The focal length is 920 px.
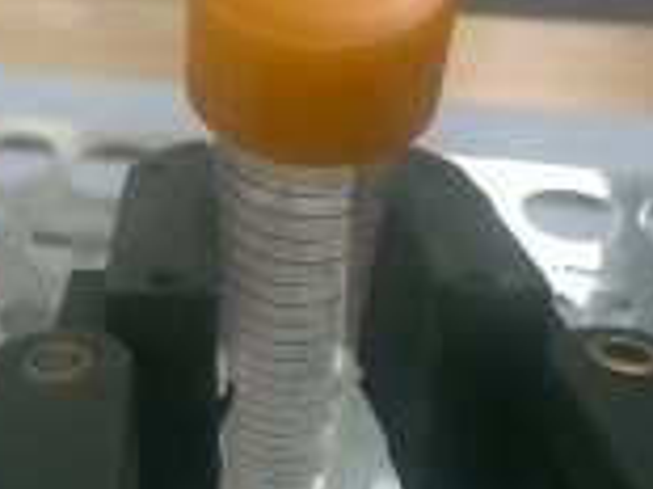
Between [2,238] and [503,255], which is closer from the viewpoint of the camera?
[503,255]

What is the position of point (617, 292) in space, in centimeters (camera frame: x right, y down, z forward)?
(5.1, 0.9, 17.1)

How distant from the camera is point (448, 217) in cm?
8.0

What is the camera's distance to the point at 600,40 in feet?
1.353

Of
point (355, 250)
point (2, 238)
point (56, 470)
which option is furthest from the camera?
point (2, 238)

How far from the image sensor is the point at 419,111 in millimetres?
69

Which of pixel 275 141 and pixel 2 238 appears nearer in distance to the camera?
pixel 275 141

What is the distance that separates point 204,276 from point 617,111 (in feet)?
1.080

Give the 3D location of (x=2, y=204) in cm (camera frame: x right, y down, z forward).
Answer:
(-6.7, -0.8, 18.3)

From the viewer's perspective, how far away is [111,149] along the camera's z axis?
0.651 ft

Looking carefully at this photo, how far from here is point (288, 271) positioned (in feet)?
0.251

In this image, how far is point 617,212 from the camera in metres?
0.186

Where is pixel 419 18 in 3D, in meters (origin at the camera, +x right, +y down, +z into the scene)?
(0.006, -0.015, 0.063)

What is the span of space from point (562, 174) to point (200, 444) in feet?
0.439

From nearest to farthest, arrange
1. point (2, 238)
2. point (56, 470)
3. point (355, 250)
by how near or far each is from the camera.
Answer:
point (56, 470), point (355, 250), point (2, 238)

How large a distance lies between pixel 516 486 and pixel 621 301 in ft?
0.308

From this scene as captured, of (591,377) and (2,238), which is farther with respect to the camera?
(2,238)

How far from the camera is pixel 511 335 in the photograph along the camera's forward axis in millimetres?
75

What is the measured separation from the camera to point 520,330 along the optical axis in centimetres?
7.5

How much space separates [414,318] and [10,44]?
372 mm

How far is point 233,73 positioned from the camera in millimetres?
63

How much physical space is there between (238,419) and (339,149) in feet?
0.138

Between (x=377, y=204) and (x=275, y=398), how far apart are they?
2.7cm
